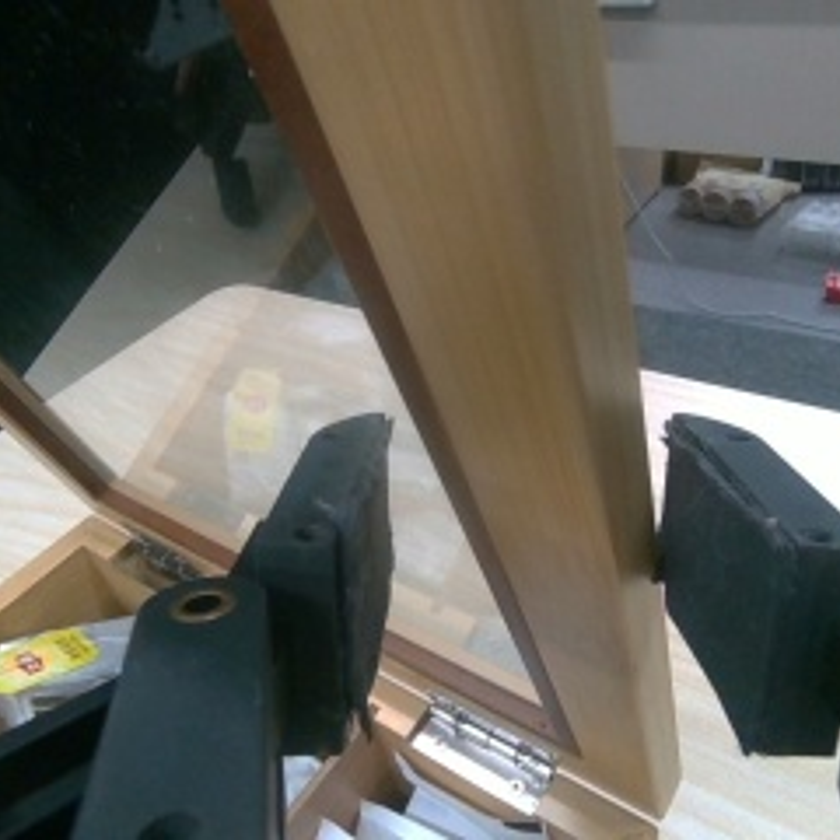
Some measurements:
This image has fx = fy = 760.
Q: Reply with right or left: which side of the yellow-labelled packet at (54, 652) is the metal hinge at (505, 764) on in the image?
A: right
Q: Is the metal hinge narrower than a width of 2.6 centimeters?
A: yes
